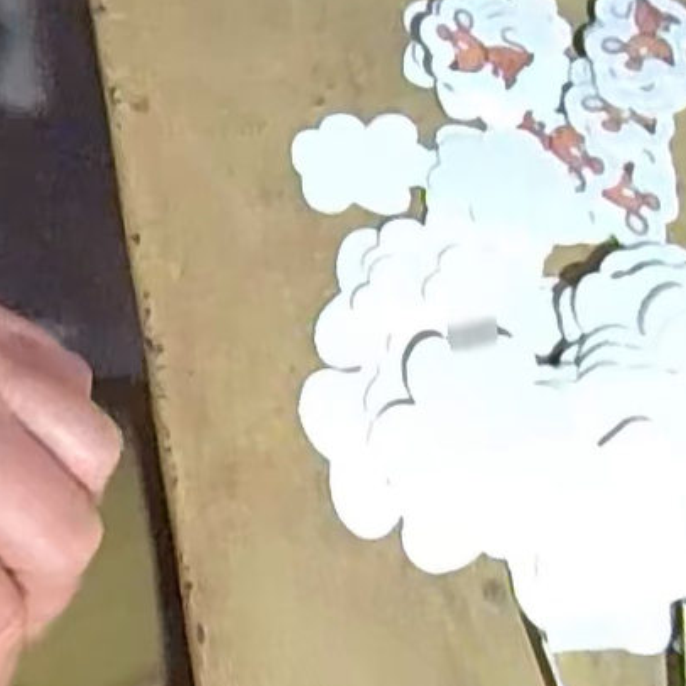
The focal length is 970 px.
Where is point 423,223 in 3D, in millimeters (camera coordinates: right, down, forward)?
(24, -37, 301)

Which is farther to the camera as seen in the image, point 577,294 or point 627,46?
point 627,46

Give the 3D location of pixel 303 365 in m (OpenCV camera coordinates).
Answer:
(-0.012, 0.006, 0.285)

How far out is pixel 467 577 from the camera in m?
0.27

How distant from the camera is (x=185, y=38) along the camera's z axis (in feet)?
1.01

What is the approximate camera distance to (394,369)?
0.29 metres

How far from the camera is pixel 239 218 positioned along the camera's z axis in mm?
295

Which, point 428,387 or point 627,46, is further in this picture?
point 627,46

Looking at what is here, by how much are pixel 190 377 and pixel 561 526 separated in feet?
0.36

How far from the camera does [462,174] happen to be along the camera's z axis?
308mm

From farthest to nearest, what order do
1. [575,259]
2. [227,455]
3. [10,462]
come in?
[575,259] → [227,455] → [10,462]

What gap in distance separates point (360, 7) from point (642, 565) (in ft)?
0.62

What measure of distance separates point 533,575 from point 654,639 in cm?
3.5

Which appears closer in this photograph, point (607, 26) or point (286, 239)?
point (286, 239)

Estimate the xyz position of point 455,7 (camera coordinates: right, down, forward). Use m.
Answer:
(0.037, -0.110, 0.320)

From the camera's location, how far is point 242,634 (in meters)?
0.26

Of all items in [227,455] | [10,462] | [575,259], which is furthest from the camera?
[575,259]

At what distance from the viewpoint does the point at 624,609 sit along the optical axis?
0.900ft

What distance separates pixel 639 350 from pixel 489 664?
0.315ft

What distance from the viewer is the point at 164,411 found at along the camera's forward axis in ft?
0.90

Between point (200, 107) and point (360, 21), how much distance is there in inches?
2.49

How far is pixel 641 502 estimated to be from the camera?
0.28 m

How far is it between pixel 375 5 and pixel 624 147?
92 millimetres
